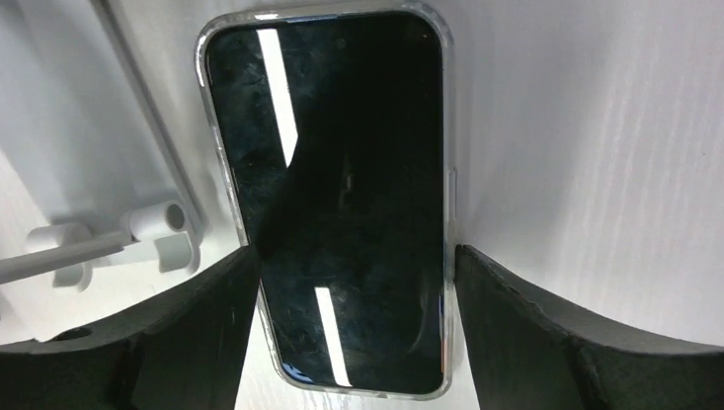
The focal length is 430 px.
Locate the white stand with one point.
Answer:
(71, 240)

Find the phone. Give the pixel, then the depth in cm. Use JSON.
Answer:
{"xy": [339, 166], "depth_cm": 13.2}

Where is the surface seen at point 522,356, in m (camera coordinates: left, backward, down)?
(-0.033, -0.087, 0.031)

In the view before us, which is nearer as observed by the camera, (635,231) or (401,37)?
(401,37)

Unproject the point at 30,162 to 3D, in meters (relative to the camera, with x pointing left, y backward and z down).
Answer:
(0.128, -0.162, -0.016)

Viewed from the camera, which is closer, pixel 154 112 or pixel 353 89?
pixel 353 89

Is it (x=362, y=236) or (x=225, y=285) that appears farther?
(x=362, y=236)

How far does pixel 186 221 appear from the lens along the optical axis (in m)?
0.152

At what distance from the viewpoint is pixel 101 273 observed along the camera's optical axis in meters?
0.188

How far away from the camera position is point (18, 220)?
182mm

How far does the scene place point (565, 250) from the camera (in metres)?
0.143

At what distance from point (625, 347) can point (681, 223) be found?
0.307ft

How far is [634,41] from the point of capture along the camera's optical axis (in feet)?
0.368

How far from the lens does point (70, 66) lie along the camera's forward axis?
13.9cm

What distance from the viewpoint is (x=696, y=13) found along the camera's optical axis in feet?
0.351

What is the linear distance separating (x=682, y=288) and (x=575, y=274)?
0.034 meters

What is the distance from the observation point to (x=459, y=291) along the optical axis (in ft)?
0.458

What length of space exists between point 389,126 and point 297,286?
0.069 metres

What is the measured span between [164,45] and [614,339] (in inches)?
5.57
